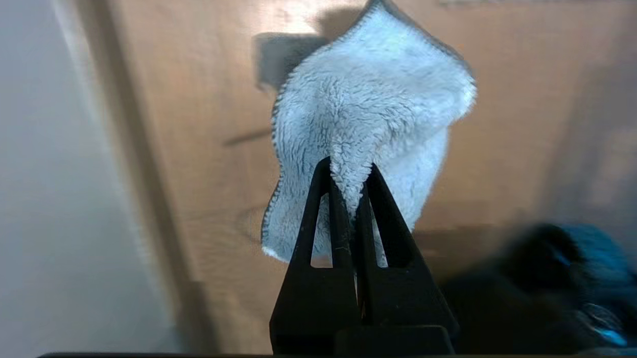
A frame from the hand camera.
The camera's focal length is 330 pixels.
Could you tell me how far apart pixel column 538, row 17 and pixel column 155, row 293 really are?
a) 35 cm
b) 19 cm
c) 63 cm
Answer:
c) 63 cm
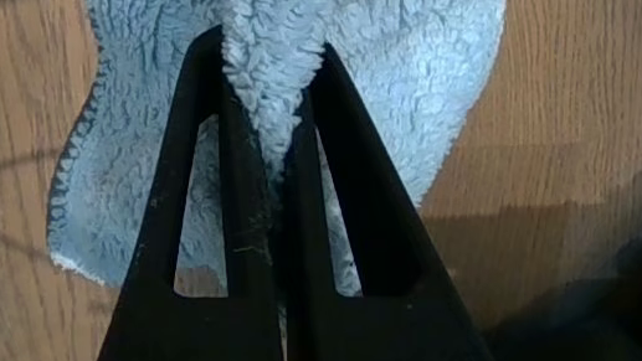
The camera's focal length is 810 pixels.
Could you tell me how far apart pixel column 563, row 242 and pixel column 311, row 50 really are?
a) 50 cm
b) 79 cm
Answer:
a) 50 cm
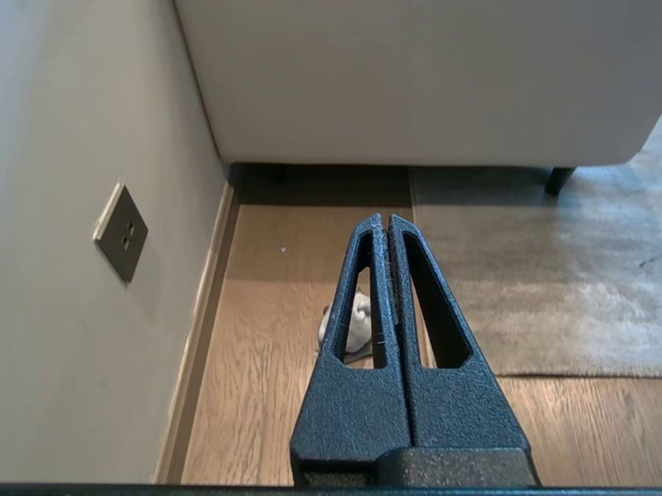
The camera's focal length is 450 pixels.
Could you tell me how far apart pixel column 217, row 314 and pixel column 418, row 67 really are?
a) 57 cm
b) 98 cm
Answer:
a) 57 cm
